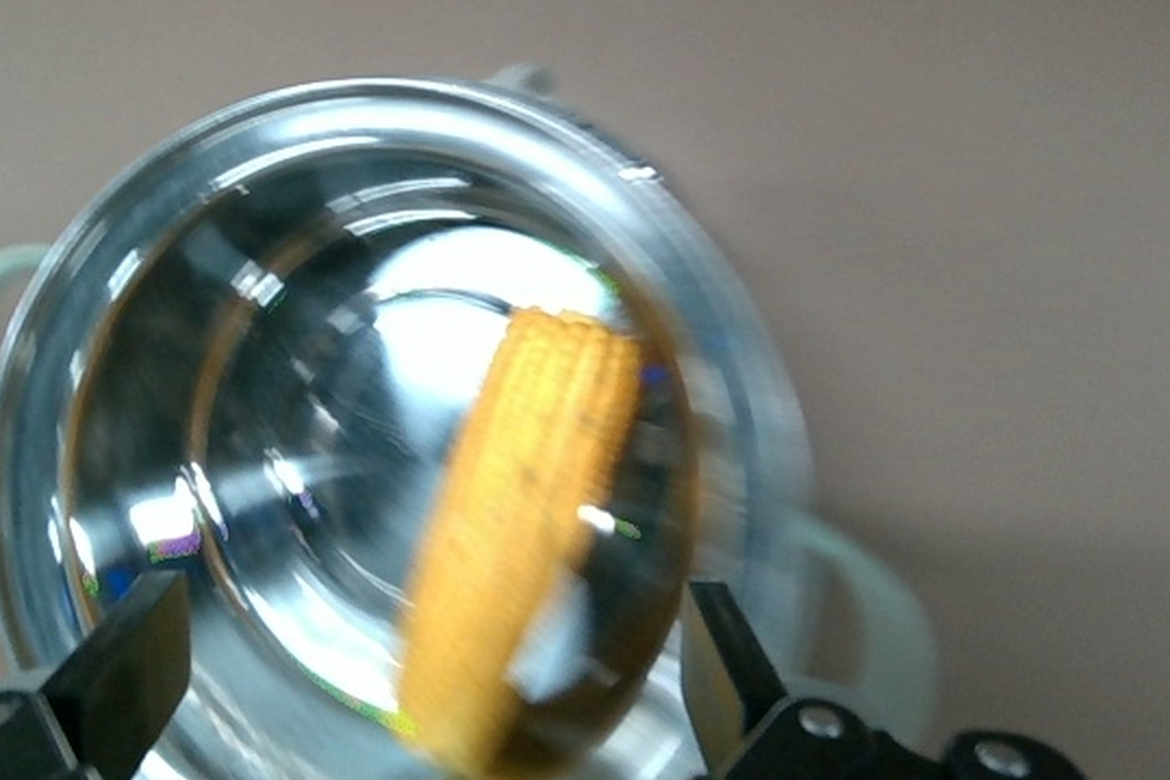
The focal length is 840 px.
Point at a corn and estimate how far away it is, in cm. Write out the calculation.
Position in the image: (539, 446)
Edges: (431, 758), (582, 318)
Span in pixels = √((582 − 431)² + (758 − 318)²) = 465 px
True span ≈ 15.3 cm
Distance = focal length × true span / span in pixels = 840 × 15.3 / 465 = 27.6 cm
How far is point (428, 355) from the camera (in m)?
0.353
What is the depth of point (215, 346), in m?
0.315
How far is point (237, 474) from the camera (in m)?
0.339
